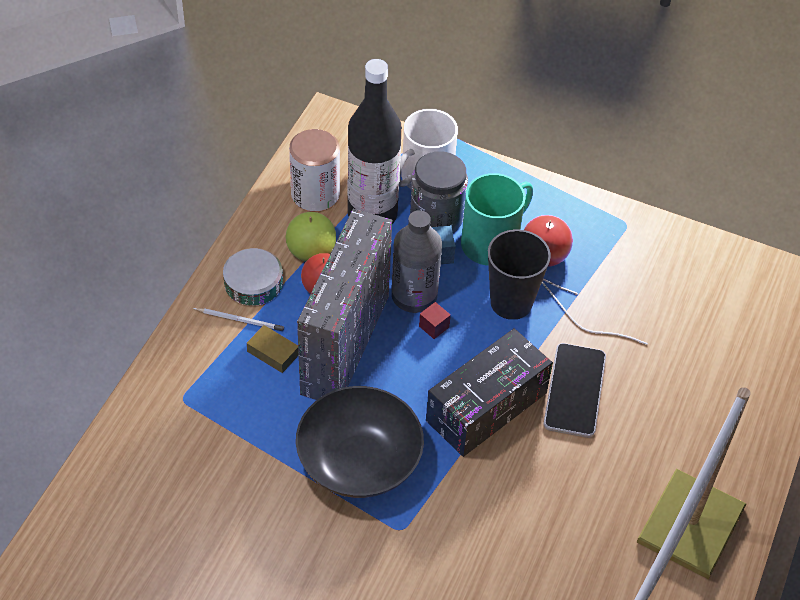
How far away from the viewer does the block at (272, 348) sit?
Approximately 2.01 m.
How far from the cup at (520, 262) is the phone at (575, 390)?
Approximately 0.21 m.
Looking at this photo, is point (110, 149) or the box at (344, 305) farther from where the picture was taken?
Point (110, 149).
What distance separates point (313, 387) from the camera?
Approximately 1.96 m.
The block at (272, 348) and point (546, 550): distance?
Approximately 0.47 m.
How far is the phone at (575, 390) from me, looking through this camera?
Approximately 2.00 m.
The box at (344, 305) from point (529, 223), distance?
Approximately 0.38 m.
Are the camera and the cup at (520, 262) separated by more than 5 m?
No.
